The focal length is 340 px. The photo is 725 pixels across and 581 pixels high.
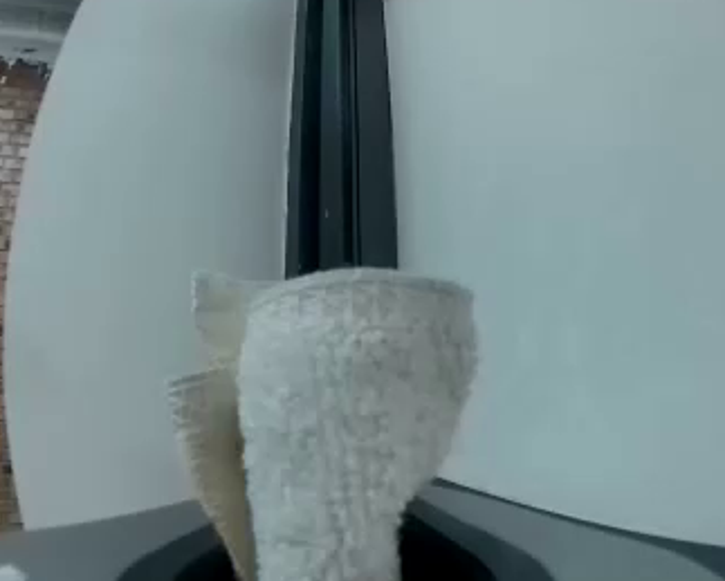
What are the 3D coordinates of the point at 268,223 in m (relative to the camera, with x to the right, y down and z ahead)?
(-0.098, -0.071, 0.345)

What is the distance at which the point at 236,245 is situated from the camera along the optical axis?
0.321m

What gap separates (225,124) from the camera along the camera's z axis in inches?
12.79

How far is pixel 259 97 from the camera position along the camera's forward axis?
1.161ft

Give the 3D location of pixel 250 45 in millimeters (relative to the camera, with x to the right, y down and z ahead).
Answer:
(-132, -296, 352)

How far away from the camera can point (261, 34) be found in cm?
36.3

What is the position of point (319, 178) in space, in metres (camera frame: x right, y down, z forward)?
(-0.043, -0.115, 0.339)

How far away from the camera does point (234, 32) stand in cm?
33.9

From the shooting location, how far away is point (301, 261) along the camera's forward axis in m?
0.332

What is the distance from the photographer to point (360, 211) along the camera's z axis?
1.050 ft

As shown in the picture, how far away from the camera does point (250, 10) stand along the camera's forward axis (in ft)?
1.165

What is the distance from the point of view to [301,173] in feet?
1.121
